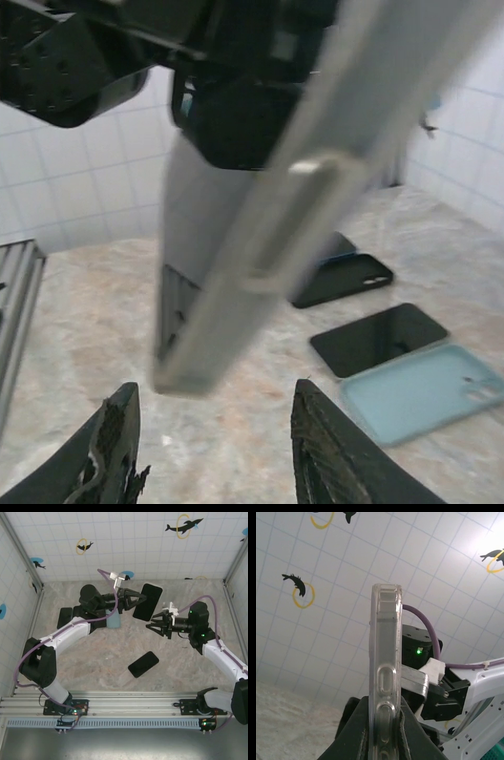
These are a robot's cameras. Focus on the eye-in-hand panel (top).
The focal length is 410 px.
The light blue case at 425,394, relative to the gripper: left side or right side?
Right, judging by the image.
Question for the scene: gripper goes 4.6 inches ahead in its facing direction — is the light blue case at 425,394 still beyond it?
yes
